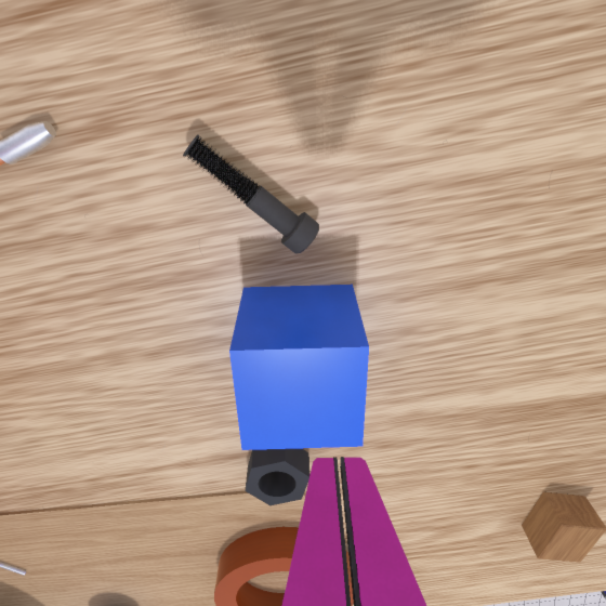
How far is the bolt seen at x=257, y=198 from where the picture was taken? No need to be exact.
20 cm.
Let me check the distance from the plug seen at x=26, y=142 to the block seen at x=300, y=367. No need to be exact.
15 cm.
need distance the bolt seen at x=257, y=198 to the nut seen at x=278, y=482
No need to be exact.
20 cm.
quick q: the plug seen at x=26, y=142 farther from cam than the nut seen at x=278, y=482? Return a boolean.
False
Give the depth of the block seen at x=300, y=367 relative to the camera. No need to be exact.
19 cm.
How far is the spot at x=239, y=584 from me, looking through this camera? No need to be exact.
33 cm.
The spot at x=286, y=415 and the spot at x=232, y=450: which is further from the camera?
The spot at x=232, y=450.
